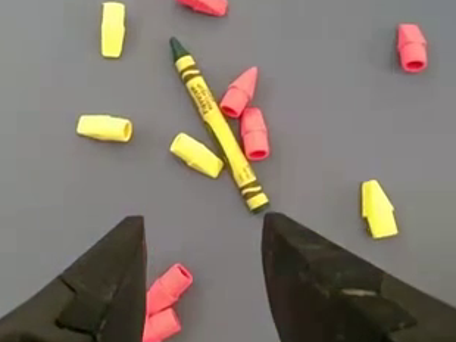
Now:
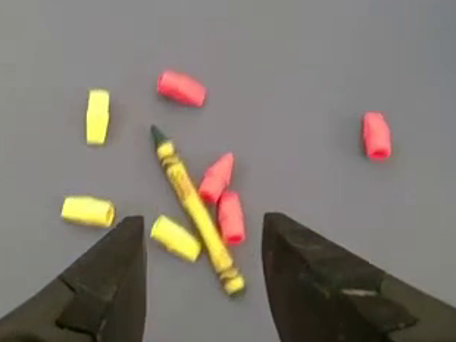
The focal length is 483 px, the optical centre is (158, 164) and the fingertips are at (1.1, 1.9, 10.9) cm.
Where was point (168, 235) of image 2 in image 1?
[188, 150]
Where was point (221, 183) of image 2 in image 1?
[244, 98]
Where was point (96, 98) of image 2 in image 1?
[110, 11]
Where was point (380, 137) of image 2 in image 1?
[416, 50]
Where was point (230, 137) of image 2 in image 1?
[254, 49]
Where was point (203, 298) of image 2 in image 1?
[224, 216]
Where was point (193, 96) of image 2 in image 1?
[214, 6]
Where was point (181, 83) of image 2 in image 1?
out of view
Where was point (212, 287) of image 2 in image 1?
[234, 202]
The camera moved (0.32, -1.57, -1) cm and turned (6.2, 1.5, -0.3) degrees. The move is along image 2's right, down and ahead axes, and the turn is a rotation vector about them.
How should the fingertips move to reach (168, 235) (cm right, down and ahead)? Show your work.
Same point in image 1: (188, 150)
Lens distortion: small
Without the rotation = (188, 150) rotated by (-6.2, -1.5, 0.3) degrees = (175, 202)
Shift in y = 202 − 235 = -33 px
Pixels from centre = 202 − 164 = 38 px
Depth = (focal length × move down − pixels from centre × move ahead) ÷ shift = (483 × (-1.57) − 38 × (-1)) ÷ (-33) = (-758.31 − (-38)) ÷ (-33) = -720.31 ÷ (-33) = 21.8 cm
Right of the camera = (x − centre x) × depth ÷ focal length = (168 − 158) × 21.8 ÷ 483 = 0.5 cm
Down from the camera = (y − centre y) × depth ÷ focal length = (235 − 164) × 21.8 ÷ 483 = 3.2 cm
Offset = (right, down, depth) − fingertips = (0.5, 3.2, 21.8) − (1.1, 1.9, 10.9) = (-0.6, 1.3, 10.9) cm
Is that point where the fingertips would close? no
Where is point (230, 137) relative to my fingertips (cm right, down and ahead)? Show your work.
Same point in image 1: (254, 49)
Lens distortion: small
Without the rotation = (254, 49) rotated by (-6.2, -1.5, 0.3) degrees = (240, 104)
Shift in y = 104 − 137 = -33 px
Pixels from centre = 104 − 164 = -60 px
Depth = (focal length × move down − pixels from centre × move ahead) ÷ shift = (483 × (-1.57) − (-60) × (-1)) ÷ (-33) = (-758.31 − 60) ÷ (-33) = -818.31 ÷ (-33) = 24.8 cm
Right of the camera = (x − centre x) × depth ÷ focal length = (230 − 158) × 24.8 ÷ 483 = 3.7 cm
Down from the camera = (y − centre y) × depth ÷ focal length = (137 − 164) × 24.8 ÷ 483 = -1.4 cm
Offset = (right, down, depth) − fingertips = (3.7, -1.4, 24.8) − (1.1, 1.9, 10.9) = (2.6, -3.3, 13.9) cm
Is that point where the fingertips would close? no
